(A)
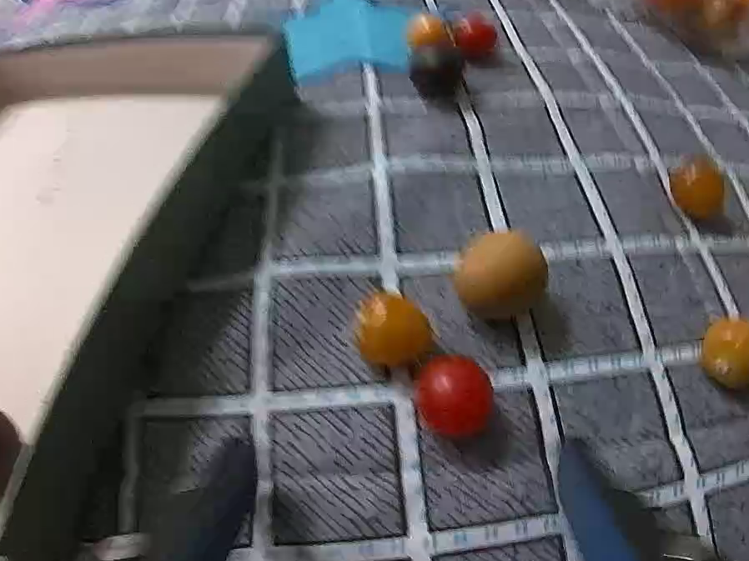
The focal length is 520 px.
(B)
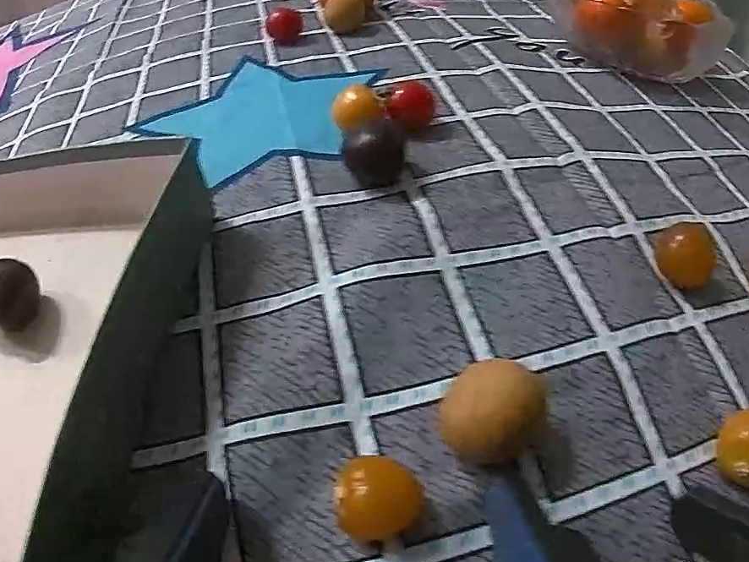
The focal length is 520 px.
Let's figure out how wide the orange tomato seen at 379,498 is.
About 2.1 centimeters
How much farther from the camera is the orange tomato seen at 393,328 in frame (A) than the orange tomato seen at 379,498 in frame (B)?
2.4 centimeters
